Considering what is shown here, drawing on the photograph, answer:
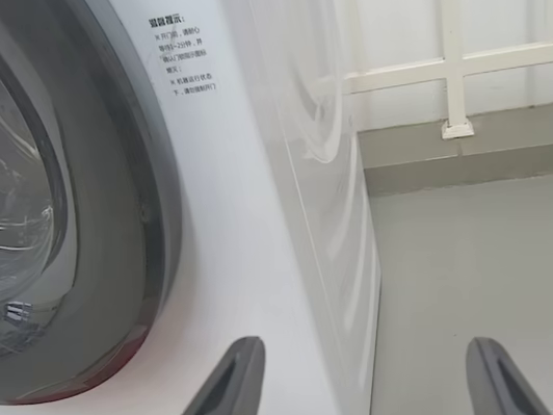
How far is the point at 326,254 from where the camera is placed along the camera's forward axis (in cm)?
50.3

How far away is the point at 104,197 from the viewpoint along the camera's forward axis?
1.255 feet

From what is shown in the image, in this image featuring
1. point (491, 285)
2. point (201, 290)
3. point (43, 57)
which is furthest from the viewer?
point (491, 285)

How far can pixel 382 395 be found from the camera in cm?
67.1

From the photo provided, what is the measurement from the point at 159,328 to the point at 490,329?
51.7cm

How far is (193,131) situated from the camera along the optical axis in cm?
37.8

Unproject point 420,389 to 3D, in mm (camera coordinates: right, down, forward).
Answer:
(199, 253, 667)

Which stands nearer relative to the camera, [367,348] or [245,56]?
[245,56]

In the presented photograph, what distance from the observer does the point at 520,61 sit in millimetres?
1186

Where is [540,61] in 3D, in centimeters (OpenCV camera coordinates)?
(60.0, -33.5, 117.4)

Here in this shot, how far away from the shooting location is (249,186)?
38.8 cm

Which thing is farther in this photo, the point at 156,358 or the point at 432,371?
the point at 432,371

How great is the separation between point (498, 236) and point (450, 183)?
26.4 cm

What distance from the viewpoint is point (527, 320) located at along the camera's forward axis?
0.734 m

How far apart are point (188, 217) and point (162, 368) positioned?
178 mm

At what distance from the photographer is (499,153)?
1139 mm

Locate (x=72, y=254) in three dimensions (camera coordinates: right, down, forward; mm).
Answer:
(-158, 38, 421)

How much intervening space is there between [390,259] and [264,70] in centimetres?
67.5

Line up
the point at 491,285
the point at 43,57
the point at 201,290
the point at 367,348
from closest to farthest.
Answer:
the point at 43,57
the point at 201,290
the point at 367,348
the point at 491,285

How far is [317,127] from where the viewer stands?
0.535m

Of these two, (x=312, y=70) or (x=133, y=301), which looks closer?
(x=133, y=301)

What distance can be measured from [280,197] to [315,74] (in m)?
0.206

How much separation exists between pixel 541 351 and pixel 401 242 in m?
0.418
